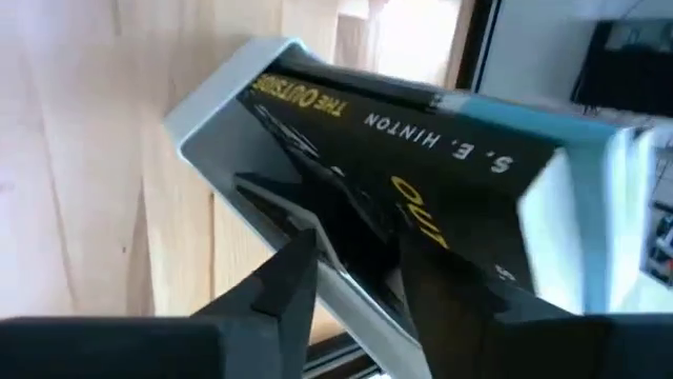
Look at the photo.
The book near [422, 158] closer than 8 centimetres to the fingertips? yes
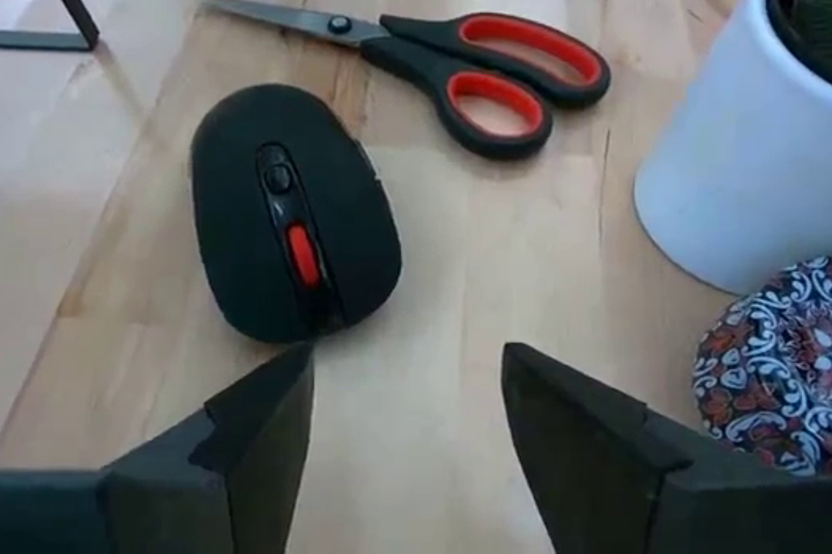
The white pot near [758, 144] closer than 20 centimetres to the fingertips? yes
